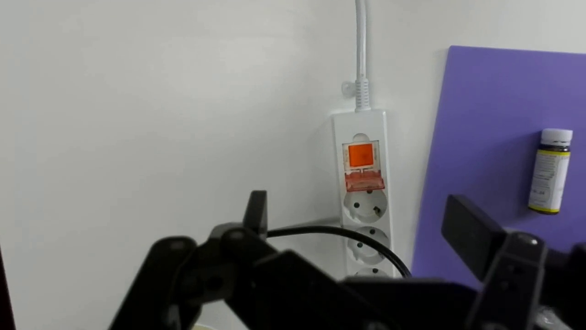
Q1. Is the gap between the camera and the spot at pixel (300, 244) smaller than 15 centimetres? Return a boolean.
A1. False

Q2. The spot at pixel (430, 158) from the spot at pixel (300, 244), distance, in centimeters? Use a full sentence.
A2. The real-world distance between the spot at pixel (430, 158) and the spot at pixel (300, 244) is approximately 16.4 centimetres.

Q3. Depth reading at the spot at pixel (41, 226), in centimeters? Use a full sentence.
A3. Looking through the camera, the spot at pixel (41, 226) is about 40.7 centimetres away.

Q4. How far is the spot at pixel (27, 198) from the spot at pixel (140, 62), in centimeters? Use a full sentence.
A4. The distance from the spot at pixel (27, 198) to the spot at pixel (140, 62) is 22.0 centimetres.

